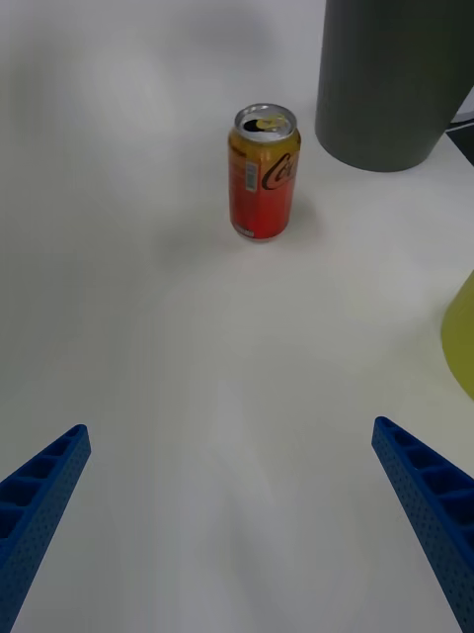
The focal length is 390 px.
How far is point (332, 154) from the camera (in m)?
0.497
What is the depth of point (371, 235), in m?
0.429
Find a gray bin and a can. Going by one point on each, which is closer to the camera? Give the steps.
Gray bin: pixel (396, 80), depth ≈ 38.0 cm
Can: pixel (265, 172), depth ≈ 34.0 cm
Compare the depths: 34.0 < 38.0
Closer: can
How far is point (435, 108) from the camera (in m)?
0.403
